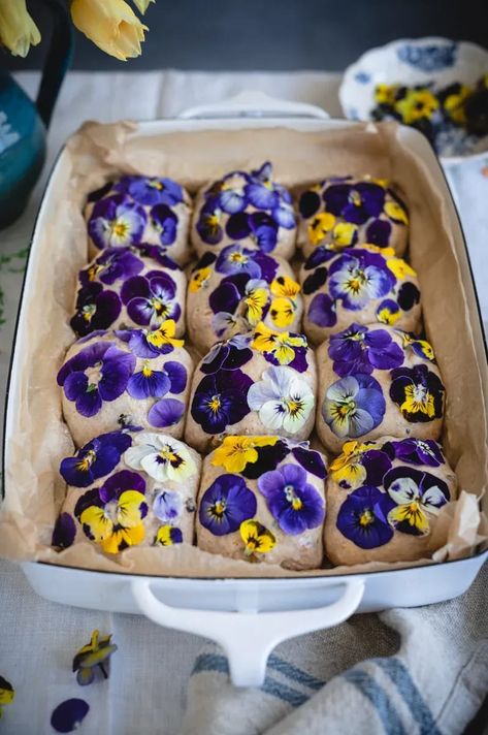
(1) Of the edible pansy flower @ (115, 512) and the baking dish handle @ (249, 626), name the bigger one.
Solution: baking dish handle
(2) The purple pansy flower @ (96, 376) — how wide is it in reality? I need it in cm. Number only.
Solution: 4.6
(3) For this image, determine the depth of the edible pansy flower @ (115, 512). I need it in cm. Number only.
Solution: 67.7
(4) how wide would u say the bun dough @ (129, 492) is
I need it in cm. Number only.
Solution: 8.3
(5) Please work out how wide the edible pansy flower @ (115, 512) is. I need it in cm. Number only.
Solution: 3.9
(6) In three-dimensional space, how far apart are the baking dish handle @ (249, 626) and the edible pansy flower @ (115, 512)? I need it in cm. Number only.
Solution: 10.5
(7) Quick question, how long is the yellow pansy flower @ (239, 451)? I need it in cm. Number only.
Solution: 4.0
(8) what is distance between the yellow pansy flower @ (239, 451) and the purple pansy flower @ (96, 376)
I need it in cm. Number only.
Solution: 10.6
